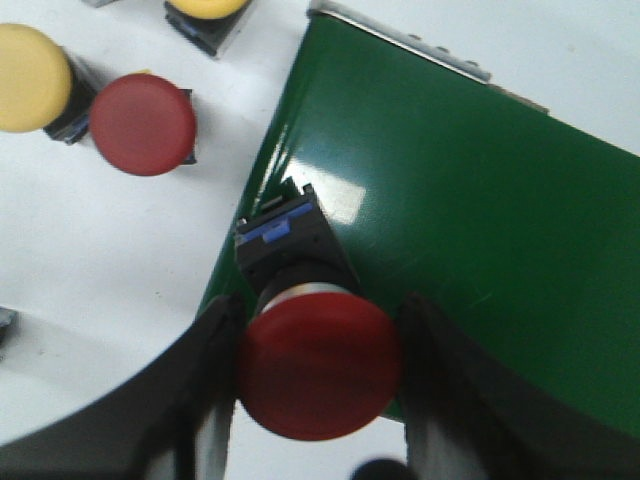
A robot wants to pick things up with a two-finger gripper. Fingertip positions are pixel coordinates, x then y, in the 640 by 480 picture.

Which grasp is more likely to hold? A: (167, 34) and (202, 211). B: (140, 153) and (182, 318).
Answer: A

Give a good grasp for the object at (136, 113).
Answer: [[140, 196], [174, 60]]

